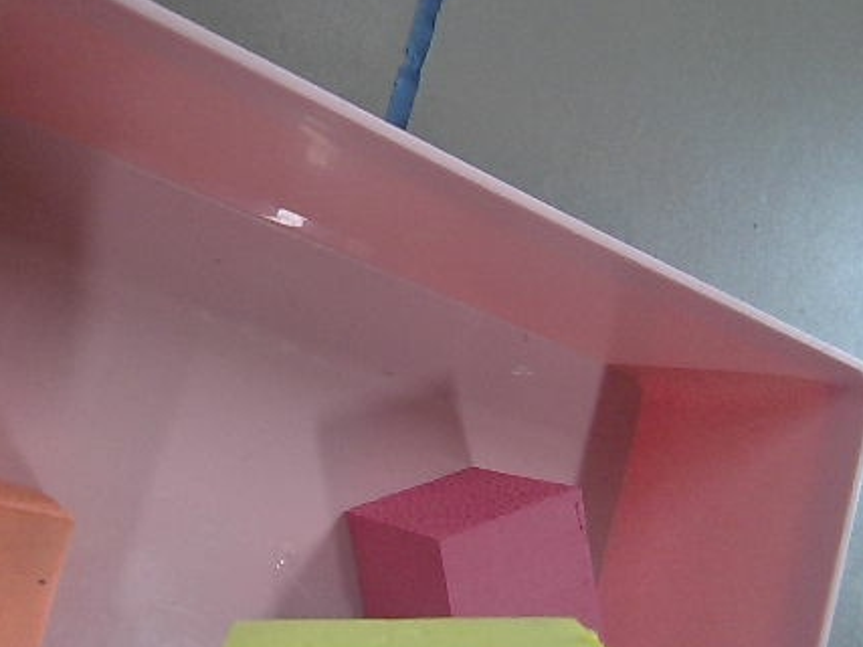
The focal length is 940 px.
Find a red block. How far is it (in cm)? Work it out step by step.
Pixel: (473, 542)
Edge pixels: (353, 538), (589, 552)
Apparent size = sqrt((589 - 353)**2 + (552 - 538)**2) = 236 px
Physical size ~ 8.3 cm
Depth = focal length * physical size / apparent size = 940 * 8.3 / 236 = 33.1 cm
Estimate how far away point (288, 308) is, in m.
0.332
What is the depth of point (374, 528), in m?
0.328
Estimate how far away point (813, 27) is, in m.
0.476
